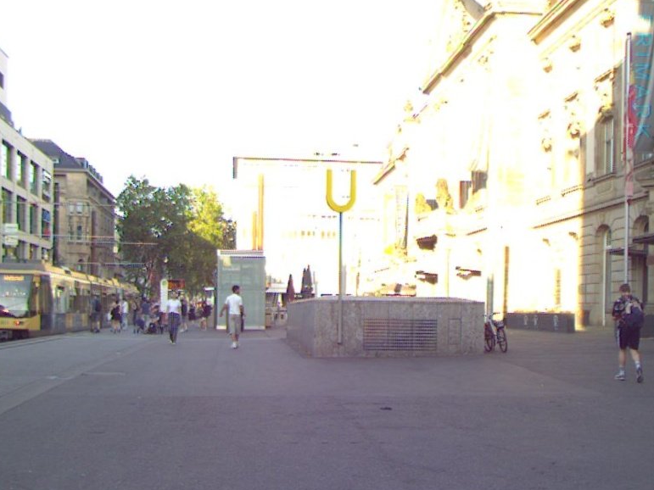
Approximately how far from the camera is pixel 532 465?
7.34 m

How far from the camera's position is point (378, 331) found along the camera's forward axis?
2094 centimetres

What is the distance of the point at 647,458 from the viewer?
778cm

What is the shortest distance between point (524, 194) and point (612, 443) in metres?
41.7

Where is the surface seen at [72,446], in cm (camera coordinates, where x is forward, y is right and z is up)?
(789, -244, -186)

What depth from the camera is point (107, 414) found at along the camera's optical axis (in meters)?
9.82

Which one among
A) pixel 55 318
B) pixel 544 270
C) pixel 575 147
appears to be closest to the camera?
pixel 55 318

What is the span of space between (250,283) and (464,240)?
14.4 m

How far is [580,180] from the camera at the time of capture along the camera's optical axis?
4231cm

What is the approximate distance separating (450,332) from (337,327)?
2.91 metres

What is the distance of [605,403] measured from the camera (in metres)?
11.6

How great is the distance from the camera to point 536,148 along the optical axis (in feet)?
159

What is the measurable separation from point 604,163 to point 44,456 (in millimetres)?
37421

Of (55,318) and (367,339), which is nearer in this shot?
(367,339)

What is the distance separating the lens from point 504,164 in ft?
161

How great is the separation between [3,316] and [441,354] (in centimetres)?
2099

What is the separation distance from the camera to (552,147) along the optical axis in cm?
4631

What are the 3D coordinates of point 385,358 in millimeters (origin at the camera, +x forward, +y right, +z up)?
(18410, 1298, -2424)

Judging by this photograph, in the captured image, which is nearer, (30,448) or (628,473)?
(628,473)

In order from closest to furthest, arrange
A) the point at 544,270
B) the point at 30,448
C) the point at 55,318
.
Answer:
the point at 30,448, the point at 55,318, the point at 544,270

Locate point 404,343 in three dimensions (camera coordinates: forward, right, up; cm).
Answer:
(2082, 195, -240)

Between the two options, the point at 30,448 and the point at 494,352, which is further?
the point at 494,352

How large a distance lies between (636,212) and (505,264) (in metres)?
12.6
